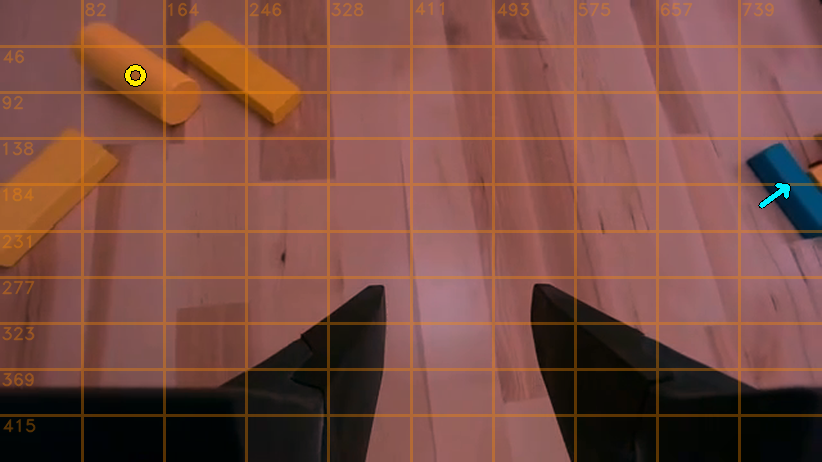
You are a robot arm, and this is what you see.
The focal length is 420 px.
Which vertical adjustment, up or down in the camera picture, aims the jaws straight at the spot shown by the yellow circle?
Up
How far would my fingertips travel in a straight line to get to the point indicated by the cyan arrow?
35.1 cm
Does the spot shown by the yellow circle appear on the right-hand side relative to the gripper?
No
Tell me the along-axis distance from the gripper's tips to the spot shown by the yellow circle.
14.9 cm
